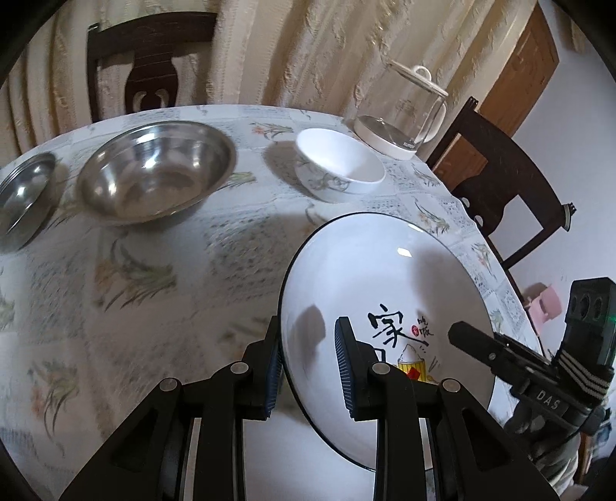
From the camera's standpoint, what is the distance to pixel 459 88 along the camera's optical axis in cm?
64.5

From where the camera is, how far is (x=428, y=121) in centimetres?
40.2

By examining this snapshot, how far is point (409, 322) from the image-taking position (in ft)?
0.525

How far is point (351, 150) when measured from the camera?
0.958 feet

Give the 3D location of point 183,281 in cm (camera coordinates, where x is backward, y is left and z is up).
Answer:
(-17.2, 10.1, -1.6)

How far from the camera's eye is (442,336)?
164mm

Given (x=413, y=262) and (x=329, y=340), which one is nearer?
(x=329, y=340)

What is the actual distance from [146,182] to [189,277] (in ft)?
0.430

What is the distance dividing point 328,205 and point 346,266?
14.4 cm

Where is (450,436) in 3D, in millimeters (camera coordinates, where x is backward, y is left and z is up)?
(-46, -42, -52)

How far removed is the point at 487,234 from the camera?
0.504 metres

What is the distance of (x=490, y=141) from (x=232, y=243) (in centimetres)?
63.4

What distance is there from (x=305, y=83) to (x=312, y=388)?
80.4 cm

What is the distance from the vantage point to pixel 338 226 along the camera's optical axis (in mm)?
142

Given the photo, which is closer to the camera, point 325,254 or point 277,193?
point 325,254

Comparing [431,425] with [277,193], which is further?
[277,193]

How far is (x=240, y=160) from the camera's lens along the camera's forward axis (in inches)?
10.82

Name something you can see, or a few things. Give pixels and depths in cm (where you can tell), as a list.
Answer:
- table (154, 270): 16.8 cm
- big steel bowl (154, 174): 21.0 cm
- kettle (400, 116): 40.4 cm
- smaller steel bowl (23, 200)
- plate (385, 278): 16.6 cm
- ceramic bowl (341, 170)
